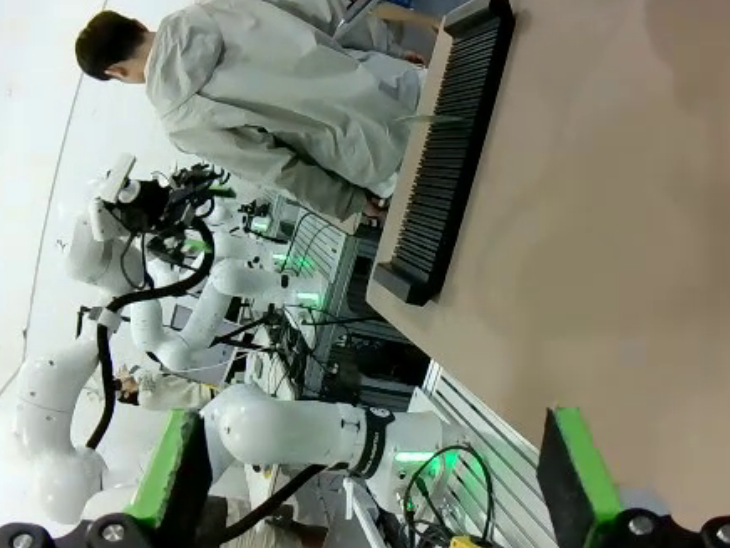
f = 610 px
Which is farther out, the surface at (417, 334) or the surface at (637, 79)? Tell me briefly.
The surface at (417, 334) is deeper.
How far away from the viewer does the surface at (35, 310) sit, in centimetres? Tell me briefly.
The camera is 458.6 cm from the surface at (35, 310).
Does the surface at (308, 183) fall at a range of less than 400 cm from the camera? Answer yes or no.
yes
How far is the surface at (35, 310) located from the surface at (76, 116), in centimetres? Tell me briefly.
It comes to 166.5 cm.
The surface at (76, 116) vs the surface at (481, 543), which is nearer the lens? Tell me briefly.
The surface at (481, 543) sits closer.
